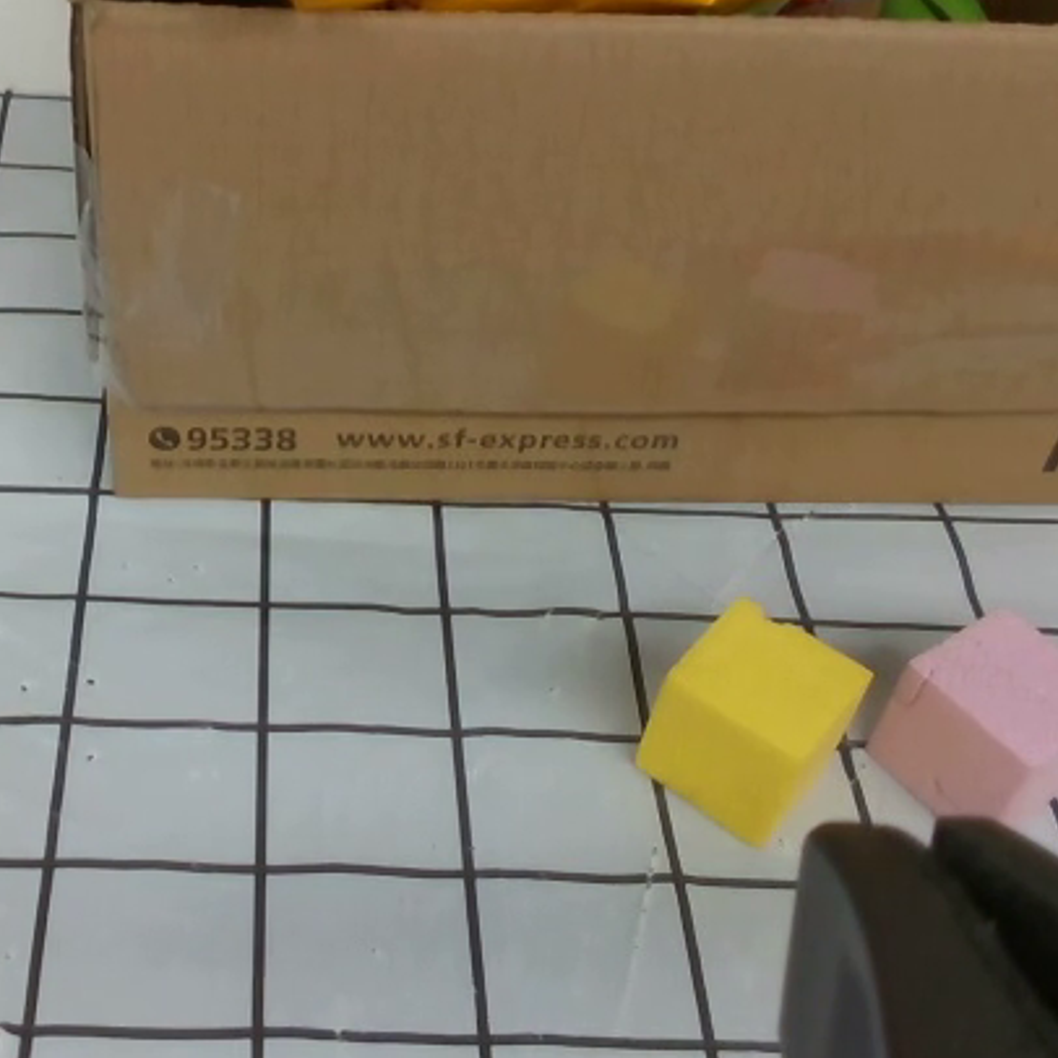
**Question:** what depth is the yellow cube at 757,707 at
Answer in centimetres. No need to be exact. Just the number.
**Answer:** 37

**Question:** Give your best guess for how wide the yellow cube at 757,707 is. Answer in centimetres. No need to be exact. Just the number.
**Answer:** 4

